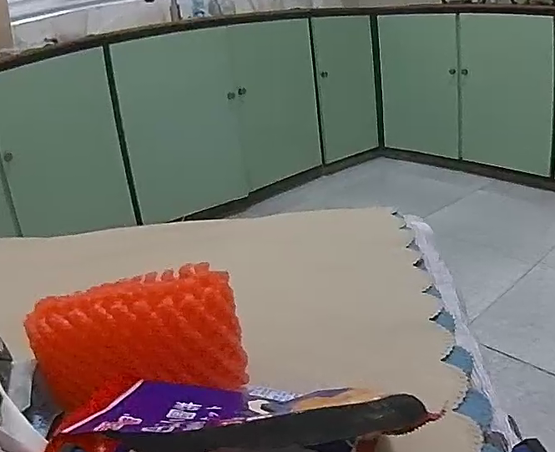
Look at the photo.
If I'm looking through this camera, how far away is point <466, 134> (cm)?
223cm.
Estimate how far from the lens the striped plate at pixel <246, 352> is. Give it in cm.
This image doesn't seem to have a striped plate in it.
